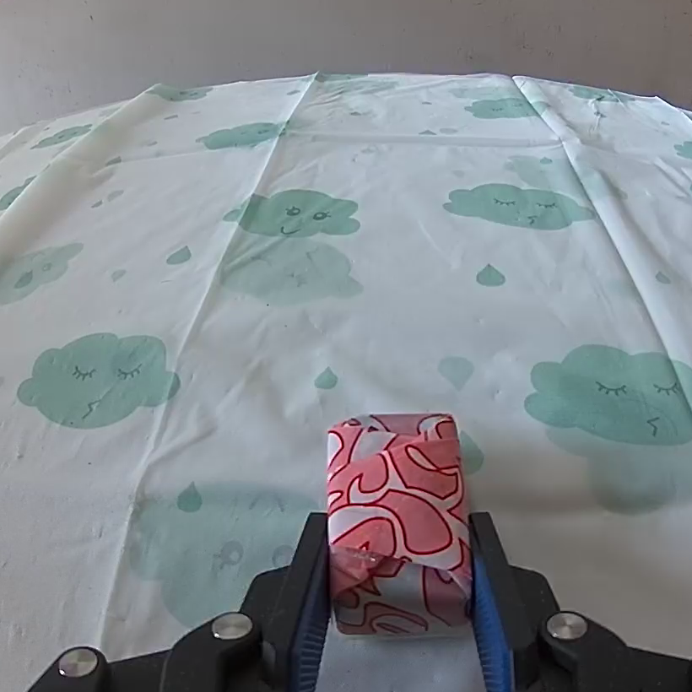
Q: Estimate how far from the lens the pink block is.
[A] 2.9 cm
[B] 10.7 cm
[C] 5.5 cm
[D] 20.7 cm
A: [B]
Q: In the real world, how wide is the pink block?
[A] 2.9 cm
[B] 0.9 cm
[C] 1.6 cm
A: [A]
